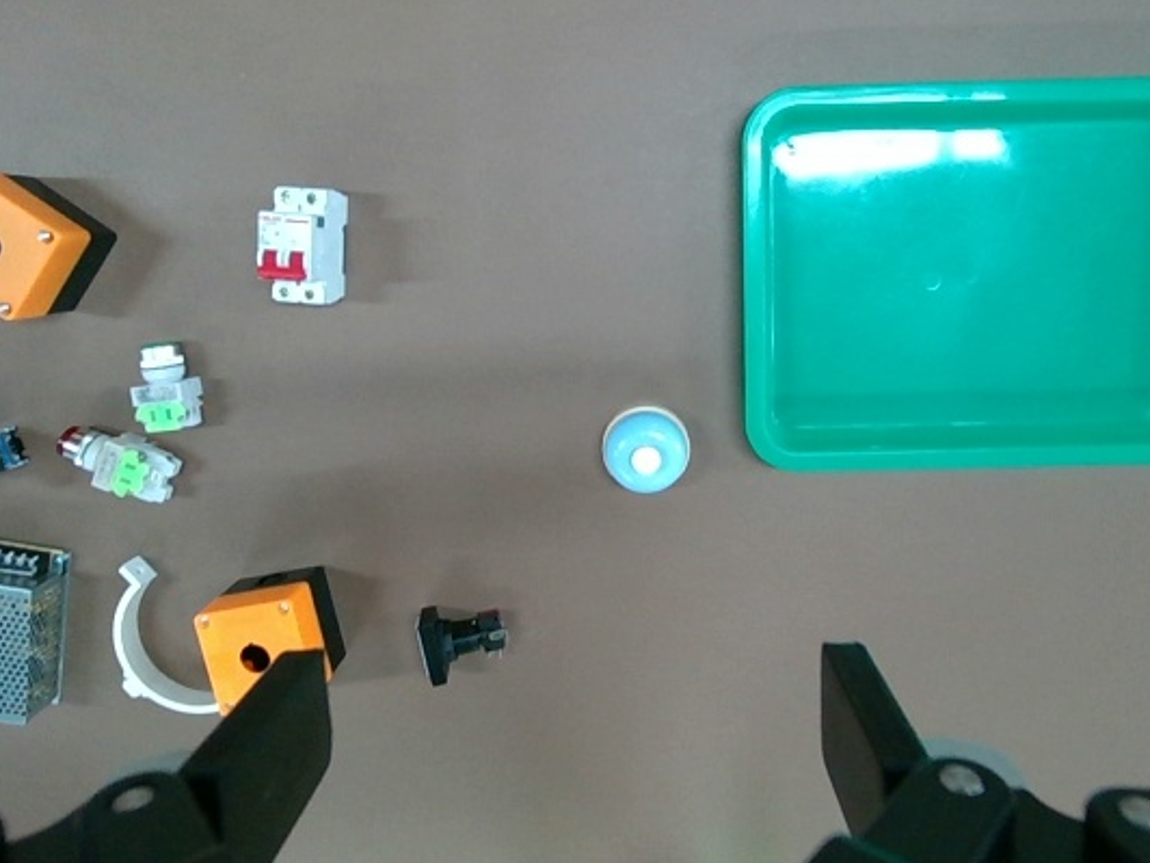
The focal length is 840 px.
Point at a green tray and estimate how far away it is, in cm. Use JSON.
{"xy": [986, 264], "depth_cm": 59.5}
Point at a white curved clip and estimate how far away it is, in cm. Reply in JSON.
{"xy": [145, 682], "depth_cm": 64.2}
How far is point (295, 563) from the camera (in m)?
0.64
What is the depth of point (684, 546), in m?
0.63
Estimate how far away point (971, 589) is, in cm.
63.2
